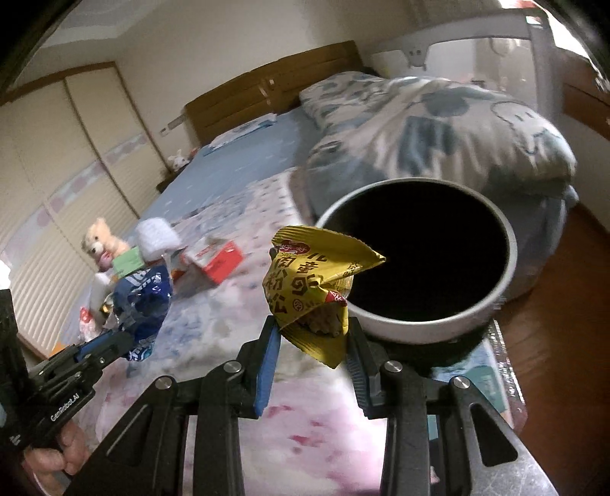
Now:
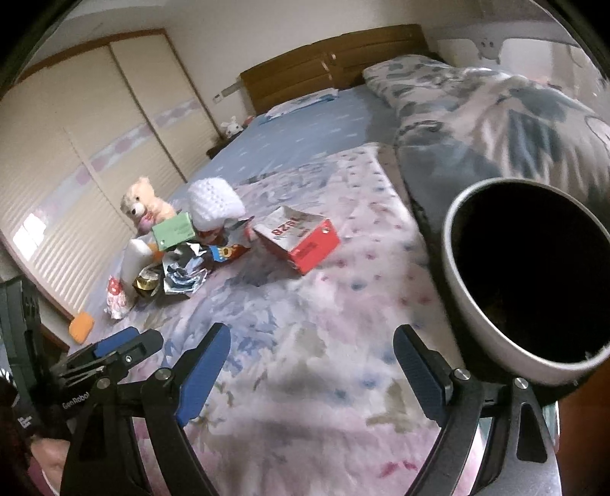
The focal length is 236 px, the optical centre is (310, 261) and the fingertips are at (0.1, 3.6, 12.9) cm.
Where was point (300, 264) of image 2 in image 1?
[214, 277]
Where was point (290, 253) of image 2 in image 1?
[204, 269]
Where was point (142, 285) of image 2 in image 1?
[107, 309]
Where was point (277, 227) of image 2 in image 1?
[200, 252]
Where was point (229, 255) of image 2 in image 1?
[170, 277]
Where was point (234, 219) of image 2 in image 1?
[172, 249]
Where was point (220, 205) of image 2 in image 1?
[160, 239]
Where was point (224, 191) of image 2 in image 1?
[163, 228]
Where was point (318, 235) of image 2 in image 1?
[224, 254]
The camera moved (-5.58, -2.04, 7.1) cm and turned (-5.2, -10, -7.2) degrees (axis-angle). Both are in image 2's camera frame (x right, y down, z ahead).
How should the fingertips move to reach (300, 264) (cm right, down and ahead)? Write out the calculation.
In image 1: (214, 277)
Lens distortion: too large to triangulate
Depth: about 20.0 cm
Right of the camera = (x - centre x) * depth / focal length = (300 - 310) * 20.0 / 236 = -0.8 cm
Down from the camera = (y - centre y) * depth / focal length = (264 - 261) * 20.0 / 236 = 0.3 cm
Offset = (right, down, depth) - fingertips = (-0.8, 0.3, 20.0) - (0.1, 3.6, 12.9) = (-0.9, -3.3, 7.1) cm
Would the fingertips close on that exact spot? no
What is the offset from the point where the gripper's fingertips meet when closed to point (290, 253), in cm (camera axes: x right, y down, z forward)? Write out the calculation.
In image 1: (204, 269)
Lens distortion: too large to triangulate
Depth: about 19.1 cm
Right of the camera = (x - centre x) * depth / focal length = (290 - 310) * 19.1 / 236 = -1.6 cm
Down from the camera = (y - centre y) * depth / focal length = (253 - 261) * 19.1 / 236 = -0.6 cm
Offset = (right, down, depth) - fingertips = (-1.6, -0.6, 19.1) - (0.1, 3.6, 12.9) = (-1.7, -4.2, 6.2) cm
Would the fingertips close on that exact spot? no
